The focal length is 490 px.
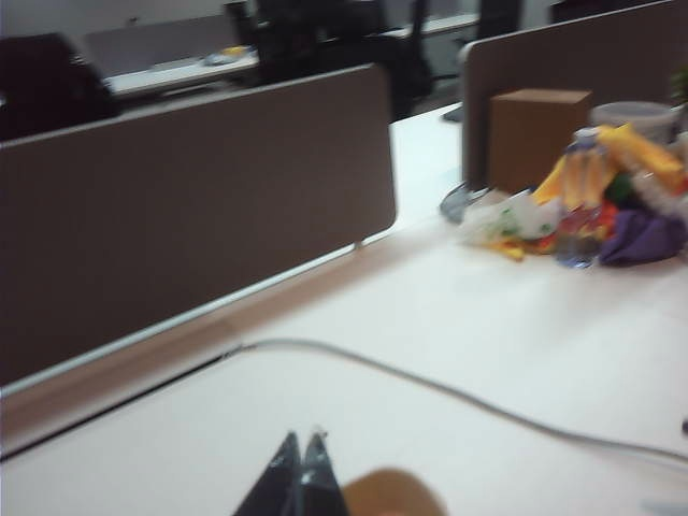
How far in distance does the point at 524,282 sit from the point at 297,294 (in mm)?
389

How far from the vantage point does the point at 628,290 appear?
778 mm

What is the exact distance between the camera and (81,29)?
3.504 m

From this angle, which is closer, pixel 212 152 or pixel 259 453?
pixel 259 453

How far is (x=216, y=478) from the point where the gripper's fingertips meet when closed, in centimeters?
51.4

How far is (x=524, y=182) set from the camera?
1.015 metres

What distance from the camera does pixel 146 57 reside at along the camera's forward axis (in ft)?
11.756

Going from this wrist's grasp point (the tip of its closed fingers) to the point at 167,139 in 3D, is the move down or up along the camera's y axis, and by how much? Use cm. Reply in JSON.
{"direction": "up", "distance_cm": 20.4}

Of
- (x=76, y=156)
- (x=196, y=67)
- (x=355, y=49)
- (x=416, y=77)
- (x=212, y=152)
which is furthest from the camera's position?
(x=196, y=67)

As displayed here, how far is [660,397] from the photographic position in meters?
0.585

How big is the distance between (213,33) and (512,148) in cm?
342.0

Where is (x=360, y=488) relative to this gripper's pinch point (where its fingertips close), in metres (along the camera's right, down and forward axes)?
(0.016, 0.182, 0.376)

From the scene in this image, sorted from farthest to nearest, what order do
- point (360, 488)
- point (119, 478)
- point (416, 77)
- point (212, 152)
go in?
point (416, 77) > point (212, 152) > point (119, 478) > point (360, 488)

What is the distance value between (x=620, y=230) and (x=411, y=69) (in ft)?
7.540

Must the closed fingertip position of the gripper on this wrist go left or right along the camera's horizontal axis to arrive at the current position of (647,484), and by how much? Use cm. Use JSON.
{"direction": "right", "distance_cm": 30.5}

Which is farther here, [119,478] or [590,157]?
[590,157]

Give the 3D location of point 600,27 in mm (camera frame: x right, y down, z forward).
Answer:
(582, -546, 1153)

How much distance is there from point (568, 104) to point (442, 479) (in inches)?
27.45

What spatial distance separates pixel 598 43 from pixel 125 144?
108.6 centimetres

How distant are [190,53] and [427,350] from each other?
370.7 centimetres

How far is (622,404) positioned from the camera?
1.907 ft

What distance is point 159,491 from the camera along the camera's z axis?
21.15 inches

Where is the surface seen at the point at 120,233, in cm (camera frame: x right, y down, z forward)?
(-32.7, -3.6, 69.1)

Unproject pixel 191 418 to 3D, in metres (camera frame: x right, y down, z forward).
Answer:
(-0.206, 0.204, 0.626)

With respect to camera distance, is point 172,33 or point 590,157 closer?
point 590,157

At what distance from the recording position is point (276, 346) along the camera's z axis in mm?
736

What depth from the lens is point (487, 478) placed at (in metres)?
0.513
